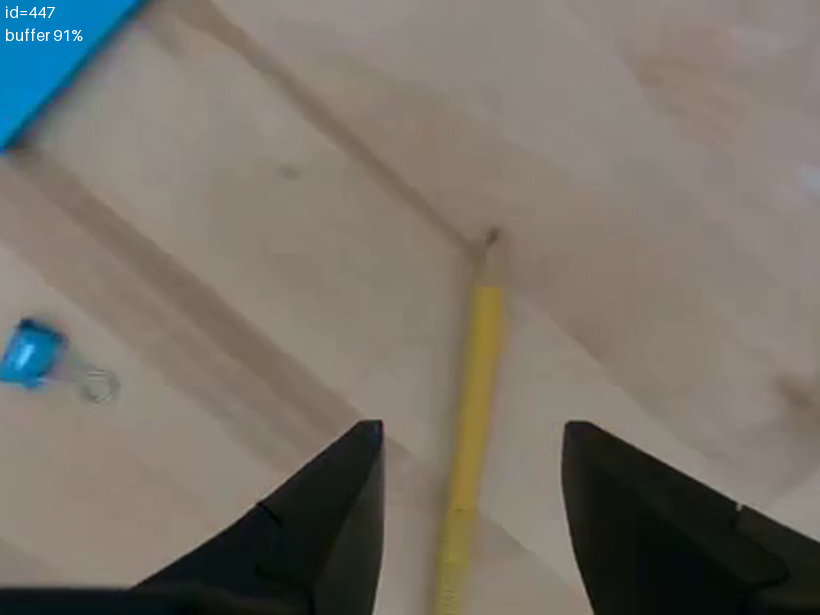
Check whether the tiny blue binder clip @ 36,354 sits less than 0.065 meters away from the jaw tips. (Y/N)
N

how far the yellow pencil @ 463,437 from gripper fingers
The yellow pencil @ 463,437 sits 0.054 meters from the gripper's fingertips.

